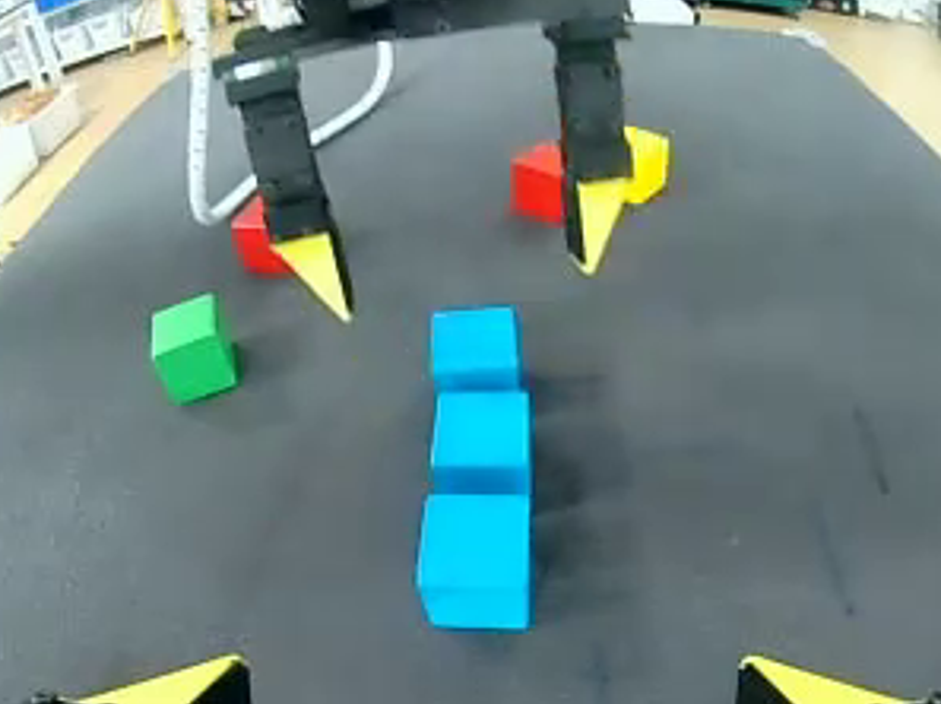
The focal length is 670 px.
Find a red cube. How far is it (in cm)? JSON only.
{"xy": [537, 172], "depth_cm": 31.9}
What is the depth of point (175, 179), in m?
0.403
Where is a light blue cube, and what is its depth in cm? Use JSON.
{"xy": [480, 426], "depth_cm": 21.0}
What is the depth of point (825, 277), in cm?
30.1
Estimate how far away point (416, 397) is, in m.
0.258
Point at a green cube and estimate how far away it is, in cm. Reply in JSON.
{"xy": [191, 331], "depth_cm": 24.9}
